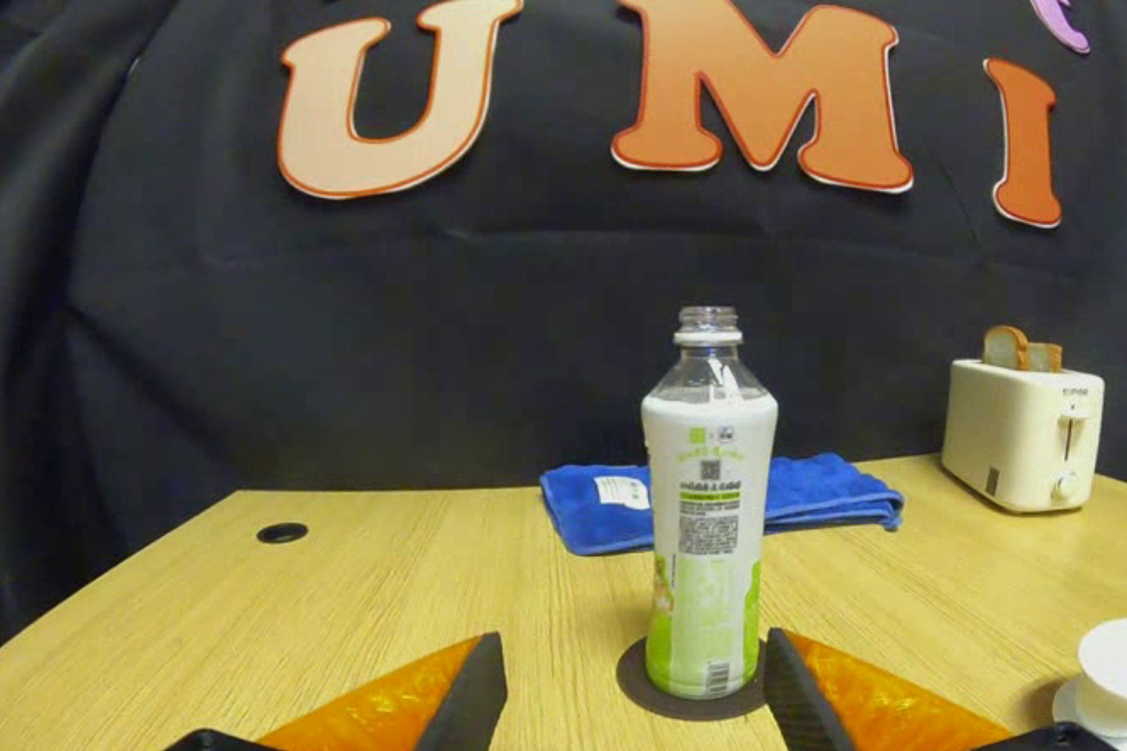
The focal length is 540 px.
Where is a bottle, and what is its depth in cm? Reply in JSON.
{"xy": [708, 403], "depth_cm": 21.6}
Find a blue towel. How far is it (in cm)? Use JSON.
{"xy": [821, 493], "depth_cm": 52.6}
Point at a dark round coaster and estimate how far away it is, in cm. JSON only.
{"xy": [677, 707], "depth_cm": 25.9}
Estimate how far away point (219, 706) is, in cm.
21.3
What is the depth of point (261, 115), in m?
0.457
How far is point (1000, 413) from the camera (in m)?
0.507
